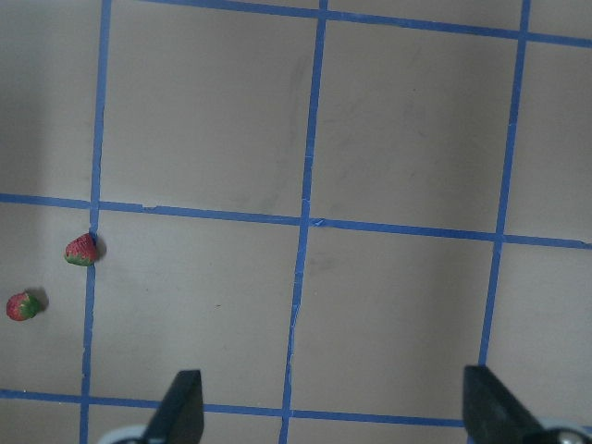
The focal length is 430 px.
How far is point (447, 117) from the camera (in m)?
0.502
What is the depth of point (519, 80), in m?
0.501
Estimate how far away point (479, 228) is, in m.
0.515
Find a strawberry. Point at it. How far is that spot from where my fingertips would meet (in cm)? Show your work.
Where the fingertips would meet: at (330, 378), depth ≈ 16.0 cm
Strawberry: at (80, 252), depth ≈ 47.1 cm
Forward = object depth − fingertip depth = 47.1 − 16.0 = 31.1 cm
Right of the fingertips ≈ -25.0 cm
Down from the fingertips ≈ -2.6 cm
Distance = √(forward² + right² + down²) = √(31.1² + (-25.0)² + (-2.6)²) = 40.0 cm
